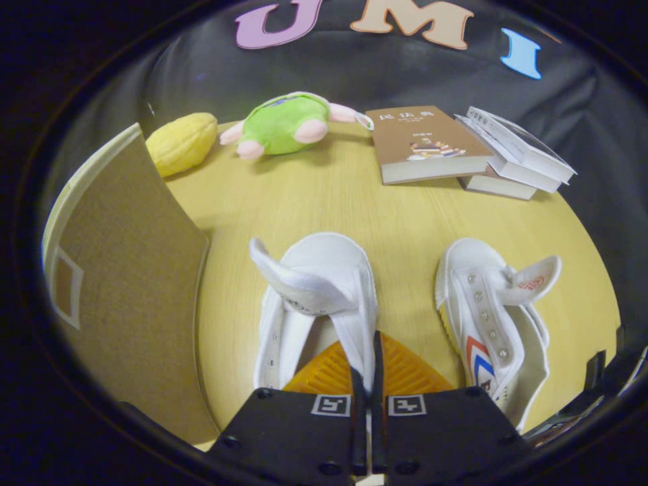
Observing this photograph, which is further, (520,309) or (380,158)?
(380,158)

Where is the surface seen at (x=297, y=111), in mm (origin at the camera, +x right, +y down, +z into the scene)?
(-50, -213, 263)

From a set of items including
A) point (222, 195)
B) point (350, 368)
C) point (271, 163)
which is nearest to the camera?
point (350, 368)

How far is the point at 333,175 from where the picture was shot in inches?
12.18

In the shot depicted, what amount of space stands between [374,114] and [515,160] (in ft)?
1.04

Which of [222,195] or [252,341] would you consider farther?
[222,195]

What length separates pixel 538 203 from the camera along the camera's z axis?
0.28 m

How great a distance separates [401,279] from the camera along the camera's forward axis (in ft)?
0.68

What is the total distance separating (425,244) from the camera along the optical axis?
9.15 inches

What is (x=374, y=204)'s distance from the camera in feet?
0.89

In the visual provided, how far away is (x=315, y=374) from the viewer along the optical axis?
3.69 inches

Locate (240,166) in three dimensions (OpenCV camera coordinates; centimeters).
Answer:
(-14.8, -14.7, 33.9)

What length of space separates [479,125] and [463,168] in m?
0.27

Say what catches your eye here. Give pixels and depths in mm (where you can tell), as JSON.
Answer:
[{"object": "brown book", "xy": [424, 142], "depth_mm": 280}, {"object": "round wooden table", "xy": [353, 202], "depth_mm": 275}, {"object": "yellow plush fruit", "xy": [183, 142]}, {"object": "brown fabric storage box", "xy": [123, 283]}]

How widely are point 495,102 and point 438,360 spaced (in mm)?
875

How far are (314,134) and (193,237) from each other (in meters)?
0.21

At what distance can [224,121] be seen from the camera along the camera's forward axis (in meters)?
0.67

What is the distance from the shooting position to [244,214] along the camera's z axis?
0.873ft
